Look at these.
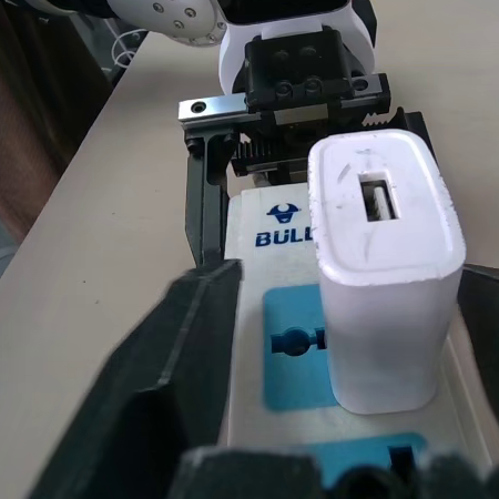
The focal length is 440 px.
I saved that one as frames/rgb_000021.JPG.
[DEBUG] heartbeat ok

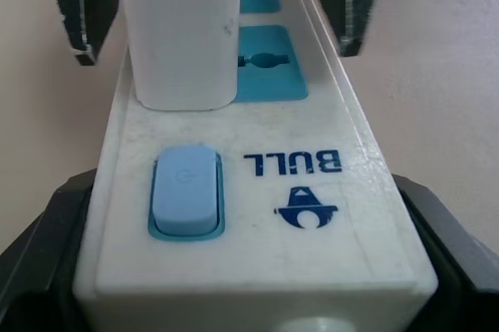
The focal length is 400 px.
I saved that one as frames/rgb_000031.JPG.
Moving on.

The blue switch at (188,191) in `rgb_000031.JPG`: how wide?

The blue switch at (188,191) in `rgb_000031.JPG` has a width of 1.3 cm.

